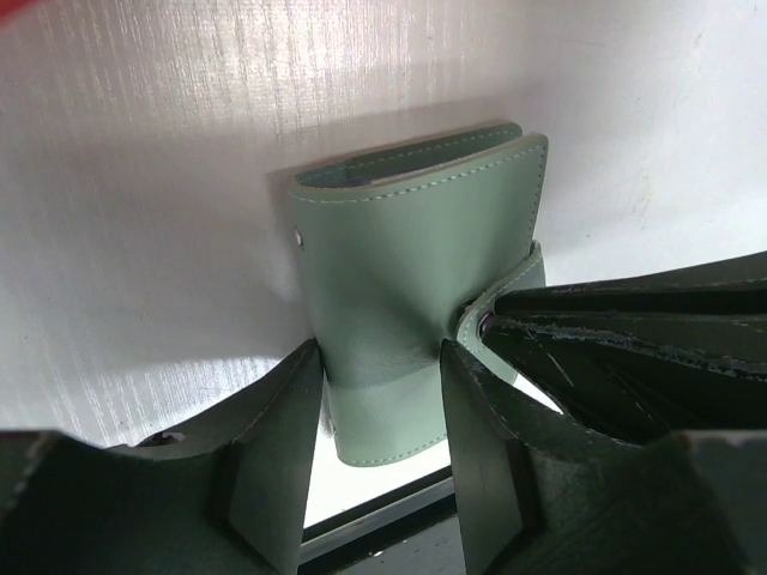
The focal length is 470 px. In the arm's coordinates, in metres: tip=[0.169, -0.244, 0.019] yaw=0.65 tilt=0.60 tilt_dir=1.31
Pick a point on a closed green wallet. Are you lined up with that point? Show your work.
Closed green wallet: at (408, 274)
Going straight down, the gripper lands at: (378, 347)
Error right in the image ≈ 0.004 m
Error up in the image ≈ 0.031 m
Image right, in the arm's axes = (cos(yaw), sin(yaw)) = (cos(0.65), sin(0.65)) = (0.796, 0.605)
Image up, in the arm's axes = (-sin(yaw), cos(yaw)) = (-0.605, 0.796)
Move = error right · image right + error up · image up = 0.004 · (0.796, 0.605) + 0.031 · (-0.605, 0.796) = (-0.016, 0.027) m
New position = tip + move = (0.169, -0.244) + (-0.016, 0.027) = (0.153, -0.217) m
Distance to move = √((-0.016)² + 0.027²) = 0.031 m
Lined up (within 0.02 m)? 0.031 ≥ 0.02, so no
